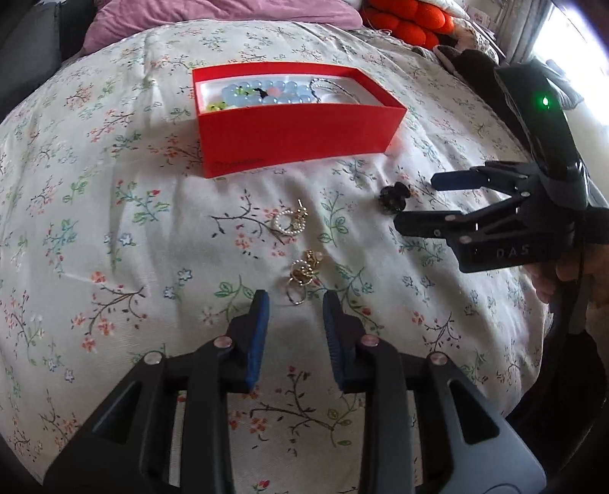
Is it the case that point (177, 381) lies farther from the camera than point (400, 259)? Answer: no
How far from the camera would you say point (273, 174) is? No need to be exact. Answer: 7 in
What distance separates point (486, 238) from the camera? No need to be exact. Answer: 3 in
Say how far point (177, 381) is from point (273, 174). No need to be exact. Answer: 6 in
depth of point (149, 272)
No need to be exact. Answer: 5 in
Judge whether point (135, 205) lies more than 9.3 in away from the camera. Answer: no
